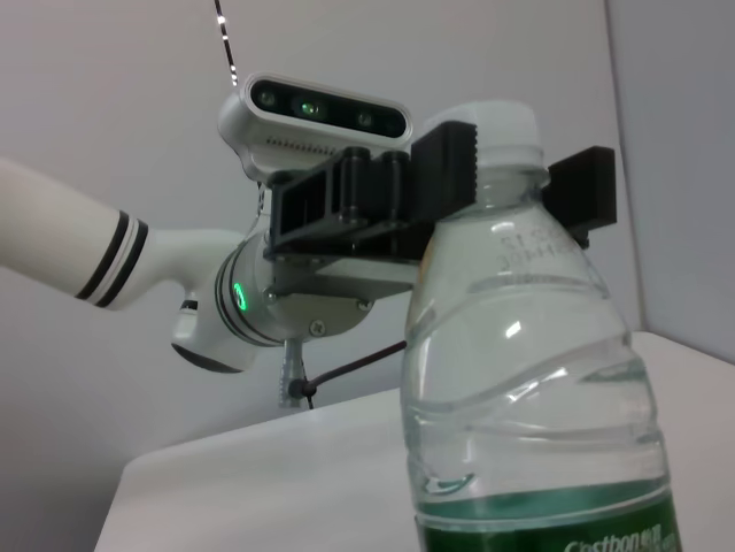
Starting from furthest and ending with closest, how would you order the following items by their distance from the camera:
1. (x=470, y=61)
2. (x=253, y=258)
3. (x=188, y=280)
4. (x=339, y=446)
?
(x=470, y=61), (x=339, y=446), (x=188, y=280), (x=253, y=258)

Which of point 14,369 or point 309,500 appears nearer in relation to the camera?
point 309,500

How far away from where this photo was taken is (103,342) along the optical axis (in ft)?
2.333

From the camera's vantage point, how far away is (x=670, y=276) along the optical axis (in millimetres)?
762

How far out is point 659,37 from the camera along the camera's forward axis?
26.91 inches

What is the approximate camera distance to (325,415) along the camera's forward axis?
73.5 cm

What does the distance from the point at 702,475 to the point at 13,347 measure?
24.40 inches

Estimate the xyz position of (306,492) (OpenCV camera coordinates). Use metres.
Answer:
(-0.058, 0.178, 0.579)

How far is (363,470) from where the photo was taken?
0.598 metres

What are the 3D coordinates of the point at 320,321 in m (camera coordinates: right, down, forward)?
(-0.023, 0.019, 0.295)

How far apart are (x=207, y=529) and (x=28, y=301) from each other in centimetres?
30.1

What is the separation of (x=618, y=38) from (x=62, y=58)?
0.566m

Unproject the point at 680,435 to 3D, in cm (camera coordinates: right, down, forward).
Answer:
(24.4, 12.6, 56.3)

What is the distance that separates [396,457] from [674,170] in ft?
1.317

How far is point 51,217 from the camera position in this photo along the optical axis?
1.003ft

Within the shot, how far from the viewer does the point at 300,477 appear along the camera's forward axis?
607mm

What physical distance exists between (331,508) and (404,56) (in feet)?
1.504

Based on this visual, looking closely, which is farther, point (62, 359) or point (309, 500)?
point (62, 359)

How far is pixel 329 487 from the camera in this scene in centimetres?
58.1

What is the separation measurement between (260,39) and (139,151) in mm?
166

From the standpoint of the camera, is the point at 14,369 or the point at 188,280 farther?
the point at 14,369

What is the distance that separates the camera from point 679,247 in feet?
2.402

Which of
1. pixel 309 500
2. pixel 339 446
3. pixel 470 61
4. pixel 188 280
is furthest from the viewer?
pixel 470 61
